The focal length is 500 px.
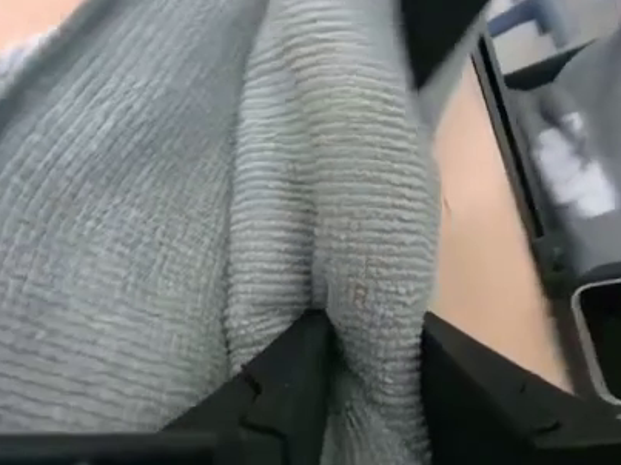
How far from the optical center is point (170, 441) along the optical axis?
0.035 m

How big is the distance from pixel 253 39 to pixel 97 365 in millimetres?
81

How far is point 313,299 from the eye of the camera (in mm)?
102

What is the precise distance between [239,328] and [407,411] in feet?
0.118

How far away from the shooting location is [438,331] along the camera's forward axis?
0.299ft

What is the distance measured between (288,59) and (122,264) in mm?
58

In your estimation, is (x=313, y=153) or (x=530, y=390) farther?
(x=313, y=153)

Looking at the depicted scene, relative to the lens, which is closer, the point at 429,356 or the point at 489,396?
the point at 489,396

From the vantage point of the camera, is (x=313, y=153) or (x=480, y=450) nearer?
(x=480, y=450)

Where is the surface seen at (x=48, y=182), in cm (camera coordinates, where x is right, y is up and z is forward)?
(-4.6, 0.9, 8.9)

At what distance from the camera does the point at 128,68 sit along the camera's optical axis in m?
0.100

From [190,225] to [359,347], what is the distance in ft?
0.142

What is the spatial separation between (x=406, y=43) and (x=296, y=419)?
0.091m

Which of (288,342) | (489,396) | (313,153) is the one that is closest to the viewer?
(489,396)

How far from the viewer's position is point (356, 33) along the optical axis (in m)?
0.110

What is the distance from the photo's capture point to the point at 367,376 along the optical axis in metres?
0.091

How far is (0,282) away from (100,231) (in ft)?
0.060

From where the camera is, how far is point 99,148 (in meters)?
0.095

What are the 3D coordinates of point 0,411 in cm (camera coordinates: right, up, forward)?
(-4.9, -2.9, 8.0)

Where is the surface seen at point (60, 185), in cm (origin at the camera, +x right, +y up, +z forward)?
(-4.4, 0.8, 9.0)

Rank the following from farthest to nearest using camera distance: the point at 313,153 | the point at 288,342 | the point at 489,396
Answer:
the point at 313,153 → the point at 288,342 → the point at 489,396

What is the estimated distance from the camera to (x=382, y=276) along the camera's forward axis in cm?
9.3

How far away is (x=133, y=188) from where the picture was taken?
0.325ft
